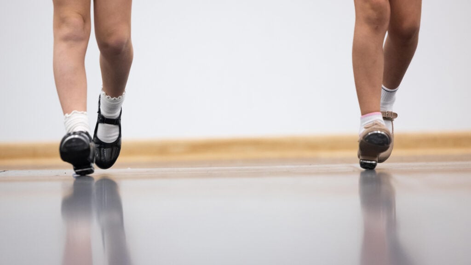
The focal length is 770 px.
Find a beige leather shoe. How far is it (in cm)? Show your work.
Location: (390, 149)
Edges: (385, 161), (391, 111)
Apparent size = √((391 - 385)² + (161 - 111)²) = 50 px
Physical size ≈ 12.5 cm
Depth = focal length · physical size / apparent size = 770 · 12.5 / 50 = 192.5 cm
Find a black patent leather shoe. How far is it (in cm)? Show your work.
Location: (103, 147)
Edges: (100, 97), (105, 168)
Apparent size = √((105 - 100)² + (168 - 97)²) = 71 px
Physical size ≈ 17.5 cm
Depth = focal length · physical size / apparent size = 770 · 17.5 / 71 = 189.8 cm
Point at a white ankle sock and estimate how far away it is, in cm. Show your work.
Location: (110, 113)
Edges: (106, 142), (112, 97)
Apparent size = √((112 - 106)² + (142 - 97)²) = 45 px
Physical size ≈ 11.1 cm
Depth = focal length · physical size / apparent size = 770 · 11.1 / 45 = 189.9 cm
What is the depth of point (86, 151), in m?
1.536
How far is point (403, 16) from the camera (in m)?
1.793
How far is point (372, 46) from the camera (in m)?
1.750
